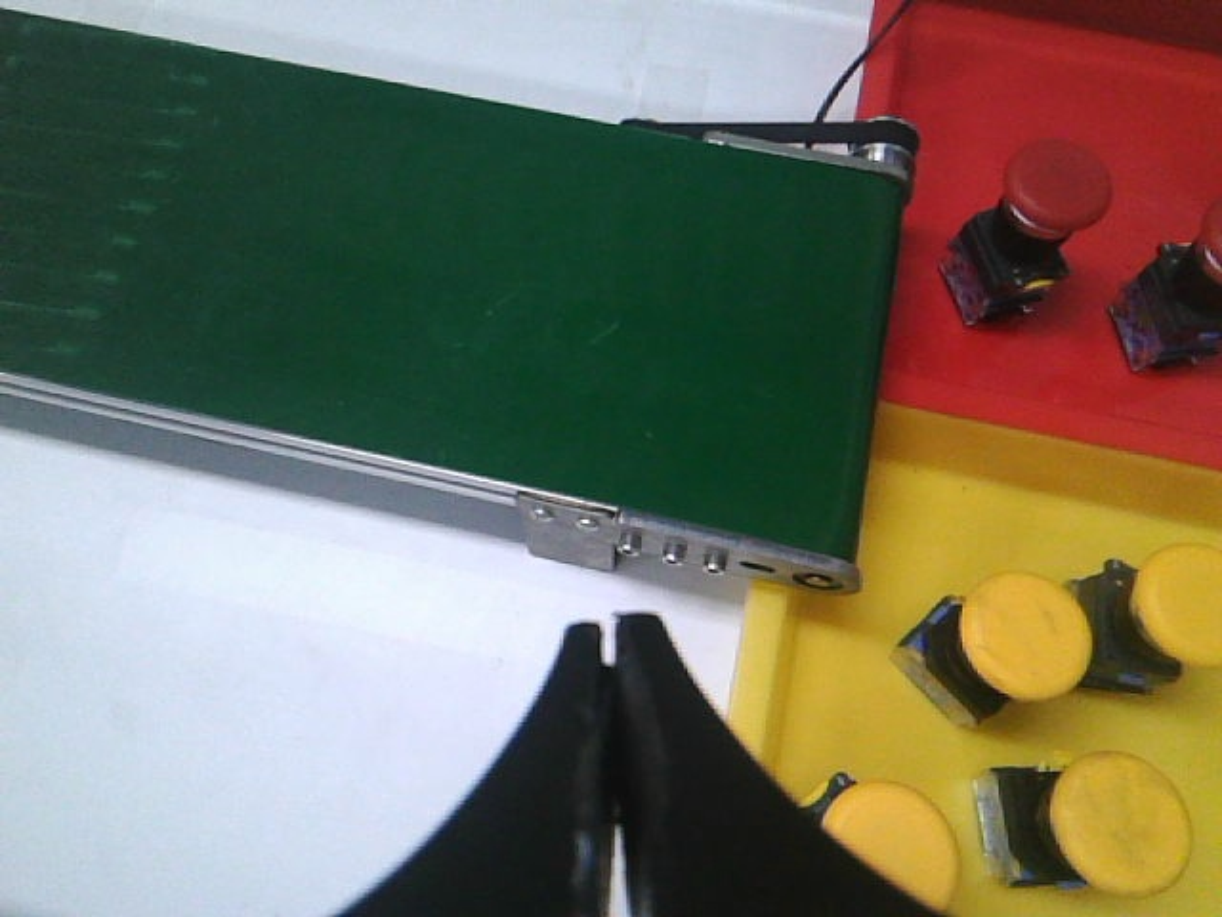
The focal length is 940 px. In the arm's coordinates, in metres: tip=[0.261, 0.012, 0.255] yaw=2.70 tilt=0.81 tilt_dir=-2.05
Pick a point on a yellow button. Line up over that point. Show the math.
Yellow button: pixel (1121, 830)
Going straight down, the gripper lands at: (610, 822)
Offset right in the picture ≈ 0.140 m
Offset up in the picture ≈ -0.009 m
Picture right, in the arm's axes = (cos(yaw), sin(yaw)) = (cos(2.70), sin(2.70)) = (-0.904, 0.427)
Picture up, in the arm's axes = (-sin(yaw), cos(yaw)) = (-0.427, -0.904)
Move = offset right × picture right + offset up × picture up = 0.140 × (-0.904, 0.427) + (-0.009) × (-0.427, -0.904) = (-0.123, 0.068) m
Goal = tip + move = (0.261, 0.012) + (-0.123, 0.068) = (0.138, 0.080) m
Length of the move = √((-0.123)² + 0.068²) = 0.141 m
Lined up before moving (within 0.02 m)? 0.141 ≥ 0.02, so no
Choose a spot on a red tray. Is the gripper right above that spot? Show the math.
Red tray: pixel (999, 75)
Going straight down, the gripper lands at: (610, 822)
Offset right in the picture ≈ 0.193 m
Offset up in the picture ≈ 0.327 m
Picture right, in the arm's axes = (cos(yaw), sin(yaw)) = (cos(2.70), sin(2.70)) = (-0.904, 0.427)
Picture up, in the arm's axes = (-sin(yaw), cos(yaw)) = (-0.427, -0.904)
Move = offset right × picture right + offset up × picture up = 0.193 × (-0.904, 0.427) + 0.327 × (-0.427, -0.904) = (-0.314, -0.213) m
Goal = tip + move = (0.261, 0.012) + (-0.314, -0.213) = (-0.053, -0.201) m
Length of the move = √((-0.314)² + (-0.213)²) = 0.379 m
Lined up (within 0.02 m)? 0.379 ≥ 0.02, so no
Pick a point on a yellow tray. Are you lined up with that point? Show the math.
Yellow tray: pixel (969, 501)
Going straight down, the gripper lands at: (610, 822)
Offset right in the picture ≈ 0.144 m
Offset up in the picture ≈ 0.114 m
Picture right, in the arm's axes = (cos(yaw), sin(yaw)) = (cos(2.70), sin(2.70)) = (-0.904, 0.427)
Picture up, in the arm's axes = (-sin(yaw), cos(yaw)) = (-0.427, -0.904)
Move = offset right × picture right + offset up × picture up = 0.144 × (-0.904, 0.427) + 0.114 × (-0.427, -0.904) = (-0.179, -0.042) m
Goal = tip + move = (0.261, 0.012) + (-0.179, -0.042) = (0.082, -0.030) m
Length of the move = √((-0.179)² + (-0.042)²) = 0.184 m
Lined up (within 0.02 m)? 0.184 ≥ 0.02, so no
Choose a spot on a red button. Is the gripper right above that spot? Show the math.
Red button: pixel (1054, 186)
Going straight down, the gripper lands at: (610, 822)
Offset right in the picture ≈ 0.161 m
Offset up in the picture ≈ 0.201 m
Picture right, in the arm's axes = (cos(yaw), sin(yaw)) = (cos(2.70), sin(2.70)) = (-0.904, 0.427)
Picture up, in the arm's axes = (-sin(yaw), cos(yaw)) = (-0.427, -0.904)
Move = offset right × picture right + offset up × picture up = 0.161 × (-0.904, 0.427) + 0.201 × (-0.427, -0.904) = (-0.231, -0.113) m
Goal = tip + move = (0.261, 0.012) + (-0.231, -0.113) = (0.030, -0.101) m
Length of the move = √((-0.231)² + (-0.113)²) = 0.257 m
Lined up (within 0.02 m)? 0.257 ≥ 0.02, so no
